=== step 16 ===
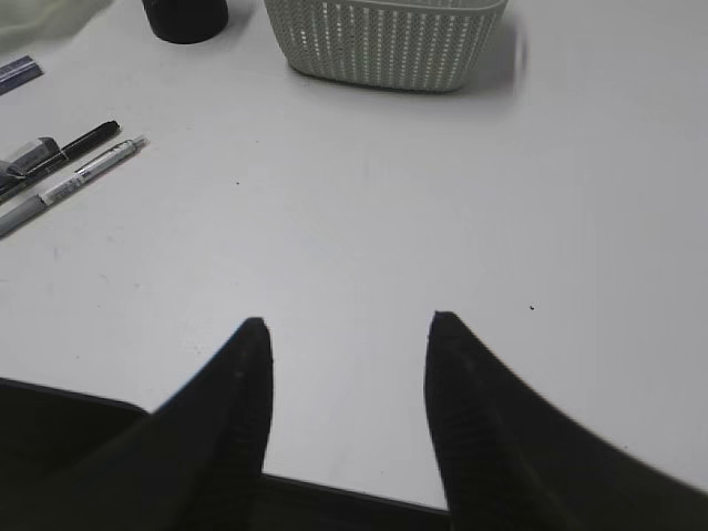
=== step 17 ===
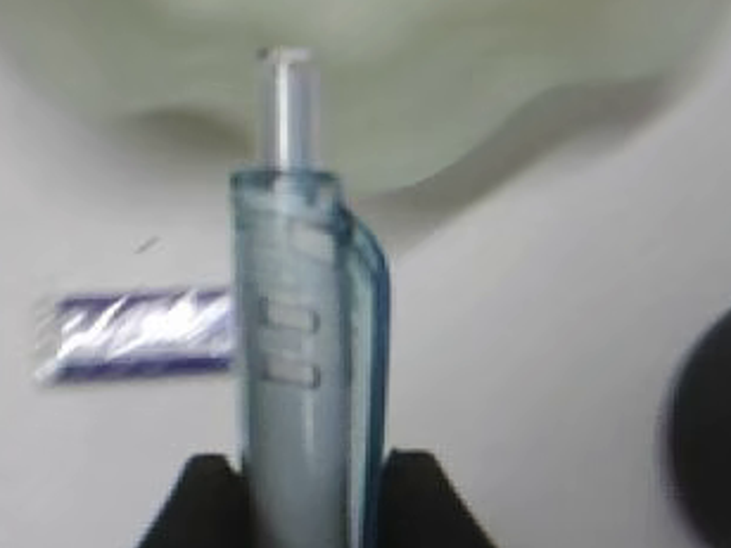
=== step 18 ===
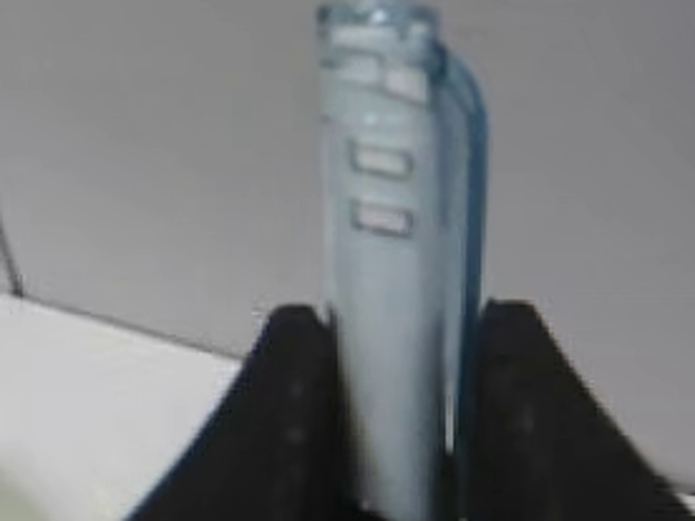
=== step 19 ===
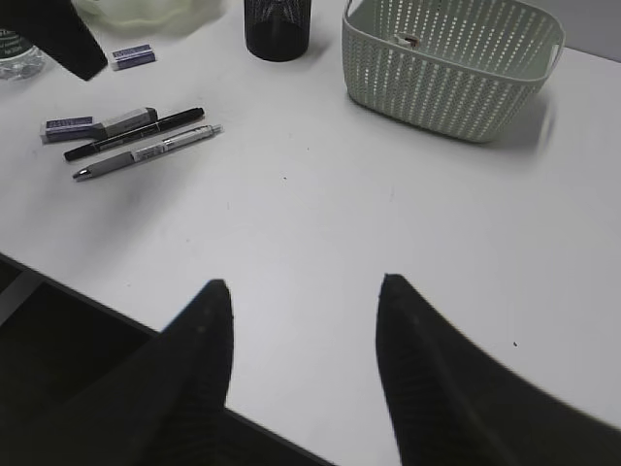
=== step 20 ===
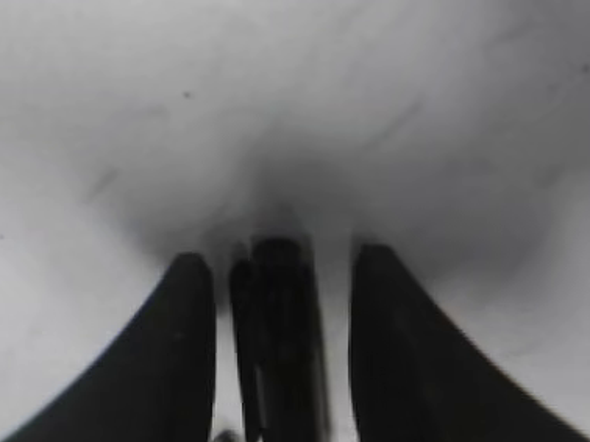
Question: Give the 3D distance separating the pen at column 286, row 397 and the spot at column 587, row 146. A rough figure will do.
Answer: About 6cm

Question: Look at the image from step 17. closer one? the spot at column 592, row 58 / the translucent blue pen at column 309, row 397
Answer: The translucent blue pen at column 309, row 397

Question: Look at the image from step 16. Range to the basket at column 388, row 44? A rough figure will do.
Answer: About 43cm

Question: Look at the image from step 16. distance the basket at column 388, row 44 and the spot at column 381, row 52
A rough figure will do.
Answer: About 1cm

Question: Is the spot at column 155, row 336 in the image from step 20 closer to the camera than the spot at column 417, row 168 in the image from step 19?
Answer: Yep

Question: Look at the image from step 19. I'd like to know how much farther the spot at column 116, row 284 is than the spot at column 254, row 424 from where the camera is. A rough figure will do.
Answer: About 6cm

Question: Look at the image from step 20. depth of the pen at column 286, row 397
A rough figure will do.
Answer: About 13cm

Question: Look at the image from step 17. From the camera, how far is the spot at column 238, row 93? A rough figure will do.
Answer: About 27cm

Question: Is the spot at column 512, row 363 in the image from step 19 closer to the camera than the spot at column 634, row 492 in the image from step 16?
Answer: Nope

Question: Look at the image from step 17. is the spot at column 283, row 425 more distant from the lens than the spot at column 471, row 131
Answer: Nope

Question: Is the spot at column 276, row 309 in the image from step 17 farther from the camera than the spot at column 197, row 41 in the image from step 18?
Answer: Nope

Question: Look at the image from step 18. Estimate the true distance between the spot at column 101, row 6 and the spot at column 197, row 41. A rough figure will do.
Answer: About 3cm

